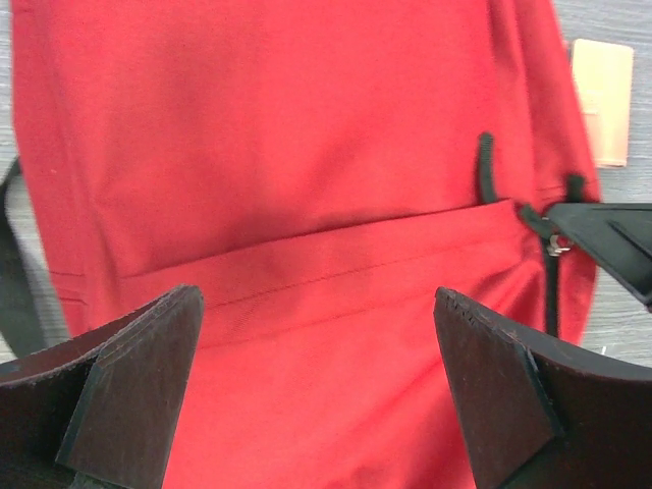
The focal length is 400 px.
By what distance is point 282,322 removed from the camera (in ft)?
0.81

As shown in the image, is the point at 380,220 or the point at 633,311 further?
the point at 633,311

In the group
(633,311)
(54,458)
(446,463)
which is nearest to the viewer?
(54,458)

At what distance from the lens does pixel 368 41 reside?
24.5cm

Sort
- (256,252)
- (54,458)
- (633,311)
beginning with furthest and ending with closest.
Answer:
(633,311) > (256,252) > (54,458)

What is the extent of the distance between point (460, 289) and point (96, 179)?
0.23 m

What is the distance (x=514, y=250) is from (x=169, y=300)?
237 millimetres

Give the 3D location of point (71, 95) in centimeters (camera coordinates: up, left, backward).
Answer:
(8.3, 13.9, -21.6)

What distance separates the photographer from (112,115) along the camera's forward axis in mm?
219

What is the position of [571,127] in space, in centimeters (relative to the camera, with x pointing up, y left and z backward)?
(8.0, -16.3, -26.5)

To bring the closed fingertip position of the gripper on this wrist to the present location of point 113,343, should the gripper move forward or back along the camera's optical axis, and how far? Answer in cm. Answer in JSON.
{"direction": "back", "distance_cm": 6.1}

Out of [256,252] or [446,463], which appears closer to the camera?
[256,252]

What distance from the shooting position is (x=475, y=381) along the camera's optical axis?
0.11 m

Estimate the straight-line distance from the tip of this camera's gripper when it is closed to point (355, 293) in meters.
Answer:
0.11

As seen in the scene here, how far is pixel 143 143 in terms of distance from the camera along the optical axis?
0.736 feet

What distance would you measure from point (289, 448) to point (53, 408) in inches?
8.66

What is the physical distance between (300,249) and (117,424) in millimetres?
165

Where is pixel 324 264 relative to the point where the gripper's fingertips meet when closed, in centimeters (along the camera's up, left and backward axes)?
(0.7, -0.2, -10.0)

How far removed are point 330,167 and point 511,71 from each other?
142mm

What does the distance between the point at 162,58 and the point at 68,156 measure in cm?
7.9

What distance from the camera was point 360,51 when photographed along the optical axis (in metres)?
0.24

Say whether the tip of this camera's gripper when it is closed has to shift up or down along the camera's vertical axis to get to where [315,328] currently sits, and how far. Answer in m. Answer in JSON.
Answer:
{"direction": "down", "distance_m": 0.034}

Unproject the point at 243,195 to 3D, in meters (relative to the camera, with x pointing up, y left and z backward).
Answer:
(0.031, 0.049, -0.239)

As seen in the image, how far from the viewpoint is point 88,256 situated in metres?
0.23

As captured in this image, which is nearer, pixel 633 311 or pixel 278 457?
pixel 278 457

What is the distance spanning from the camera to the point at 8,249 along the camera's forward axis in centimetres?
28.0

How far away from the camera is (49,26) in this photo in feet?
0.70
